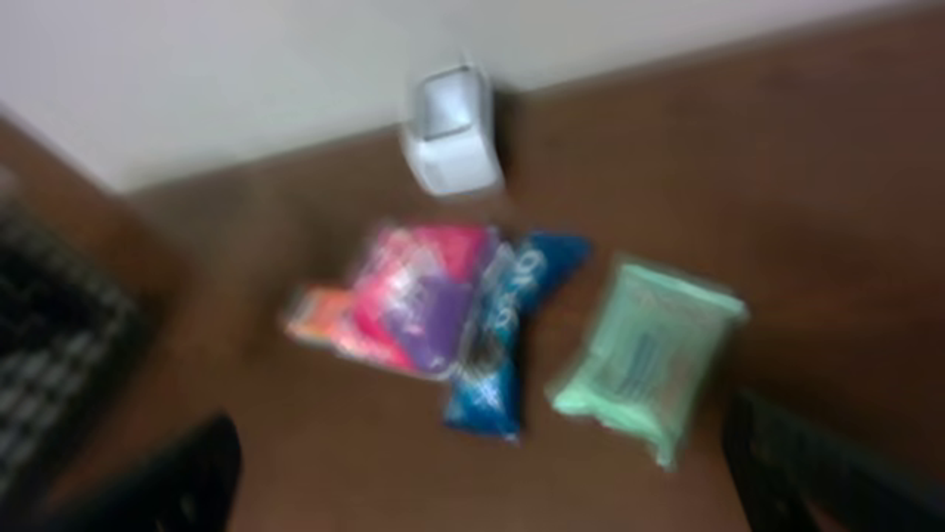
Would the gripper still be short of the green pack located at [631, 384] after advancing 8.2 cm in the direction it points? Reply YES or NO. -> YES
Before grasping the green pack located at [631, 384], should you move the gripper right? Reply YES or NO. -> YES
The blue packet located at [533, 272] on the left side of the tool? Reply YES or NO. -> NO
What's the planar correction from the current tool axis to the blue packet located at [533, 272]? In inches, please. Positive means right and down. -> (2.0, 3.8)
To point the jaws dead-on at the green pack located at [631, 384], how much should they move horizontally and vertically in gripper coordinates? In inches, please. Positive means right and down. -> (4.1, 5.0)
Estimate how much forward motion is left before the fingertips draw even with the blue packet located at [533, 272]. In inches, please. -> 11.0
